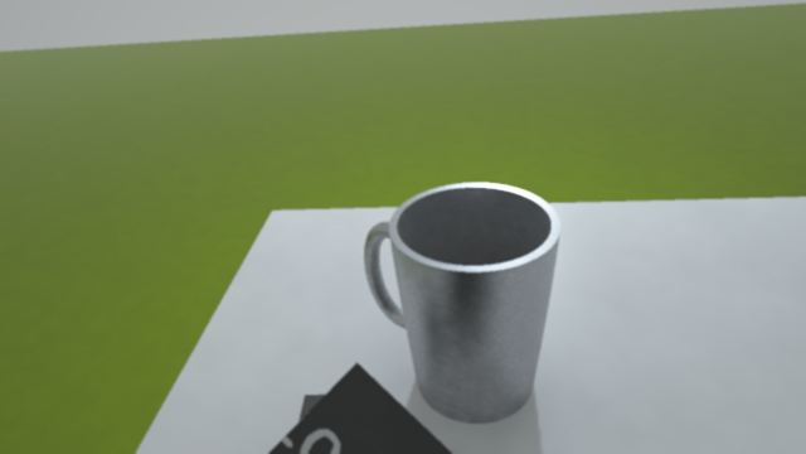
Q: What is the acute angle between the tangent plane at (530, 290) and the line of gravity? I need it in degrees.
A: 3°.
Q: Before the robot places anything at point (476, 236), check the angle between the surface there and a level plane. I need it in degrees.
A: 86°.
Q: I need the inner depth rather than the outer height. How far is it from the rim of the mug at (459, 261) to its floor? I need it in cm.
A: 10.4 centimetres.
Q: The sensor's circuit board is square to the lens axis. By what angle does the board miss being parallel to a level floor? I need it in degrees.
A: 59°.
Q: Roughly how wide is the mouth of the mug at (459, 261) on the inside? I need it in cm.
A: 7.8 centimetres.
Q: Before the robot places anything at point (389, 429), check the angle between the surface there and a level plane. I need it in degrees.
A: 32°.
